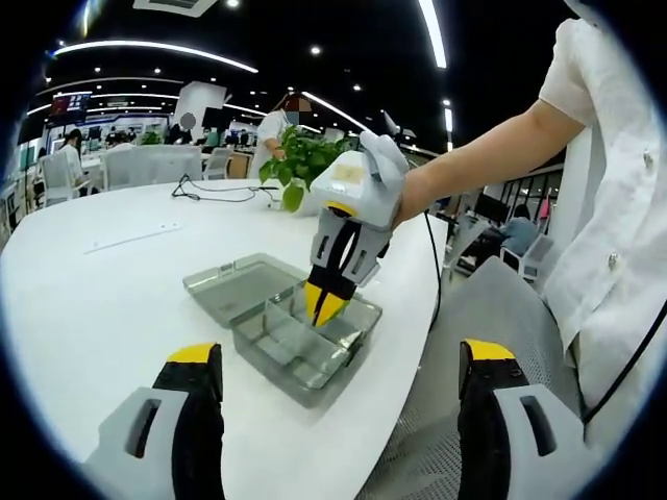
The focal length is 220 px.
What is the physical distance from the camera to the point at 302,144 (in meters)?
0.684

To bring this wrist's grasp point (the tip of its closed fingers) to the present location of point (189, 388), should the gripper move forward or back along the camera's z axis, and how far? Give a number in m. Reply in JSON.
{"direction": "back", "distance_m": 0.065}

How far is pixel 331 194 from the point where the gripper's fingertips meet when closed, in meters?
0.116

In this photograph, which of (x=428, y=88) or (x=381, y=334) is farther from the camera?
(x=428, y=88)

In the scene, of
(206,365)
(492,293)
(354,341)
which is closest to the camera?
(206,365)

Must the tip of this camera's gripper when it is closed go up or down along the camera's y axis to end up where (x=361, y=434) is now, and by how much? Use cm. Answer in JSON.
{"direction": "down", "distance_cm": 11.9}

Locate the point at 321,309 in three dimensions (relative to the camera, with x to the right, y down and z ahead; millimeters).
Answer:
(-18, 65, 229)

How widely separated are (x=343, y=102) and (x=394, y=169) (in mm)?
5420

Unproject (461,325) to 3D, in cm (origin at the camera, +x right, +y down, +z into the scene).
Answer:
(19.1, 11.9, 28.8)

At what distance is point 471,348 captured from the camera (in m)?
0.089

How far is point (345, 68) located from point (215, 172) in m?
2.941

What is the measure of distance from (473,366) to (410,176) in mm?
209

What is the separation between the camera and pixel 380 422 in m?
0.169

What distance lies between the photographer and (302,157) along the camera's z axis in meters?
0.669

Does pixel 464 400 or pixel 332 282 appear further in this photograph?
pixel 332 282

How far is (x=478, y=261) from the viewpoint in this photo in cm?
243.1

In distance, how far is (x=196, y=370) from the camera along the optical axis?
0.200 feet

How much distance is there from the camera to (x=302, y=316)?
0.990ft

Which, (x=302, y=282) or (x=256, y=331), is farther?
(x=302, y=282)

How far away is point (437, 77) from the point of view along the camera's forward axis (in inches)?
98.48

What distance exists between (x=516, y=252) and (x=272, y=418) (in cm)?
258.5

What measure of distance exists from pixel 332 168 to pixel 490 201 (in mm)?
3569

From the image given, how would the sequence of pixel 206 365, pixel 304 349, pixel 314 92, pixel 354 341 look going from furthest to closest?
pixel 314 92 → pixel 304 349 → pixel 354 341 → pixel 206 365

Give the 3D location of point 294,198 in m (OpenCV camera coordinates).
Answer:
(-0.140, -0.163, 0.686)

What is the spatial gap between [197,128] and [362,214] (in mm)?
5644

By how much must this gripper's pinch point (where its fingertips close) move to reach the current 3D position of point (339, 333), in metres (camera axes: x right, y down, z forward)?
(-0.002, 0.058, 0.169)

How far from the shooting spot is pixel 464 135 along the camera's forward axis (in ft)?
13.154
